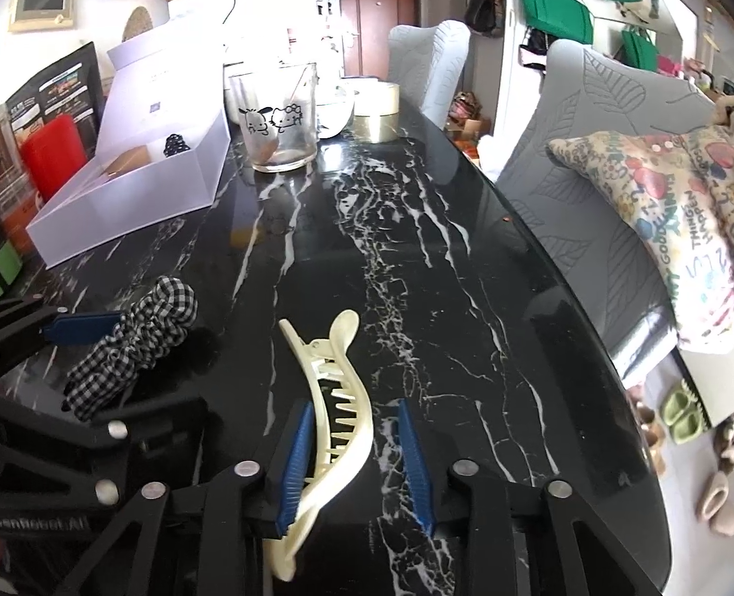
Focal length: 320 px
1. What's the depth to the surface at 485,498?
~60 mm
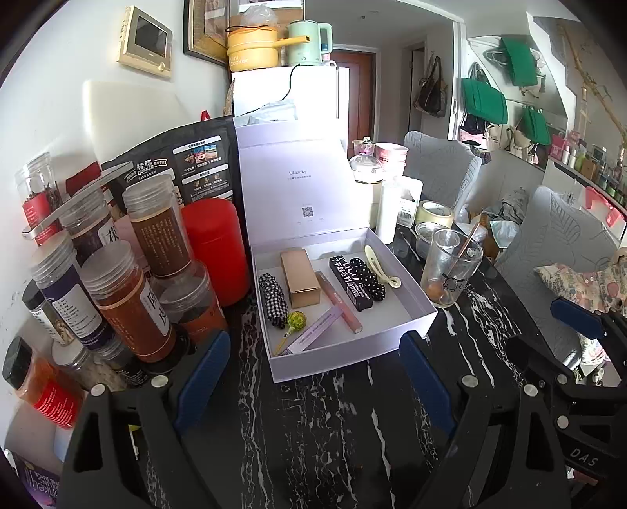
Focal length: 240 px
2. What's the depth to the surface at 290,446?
~206 mm
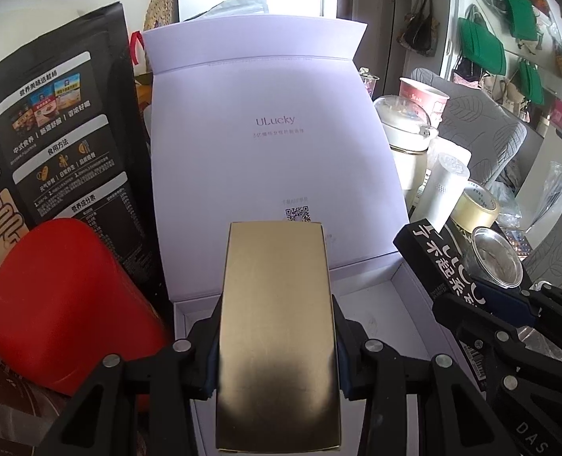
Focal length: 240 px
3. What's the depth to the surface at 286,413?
~66 mm
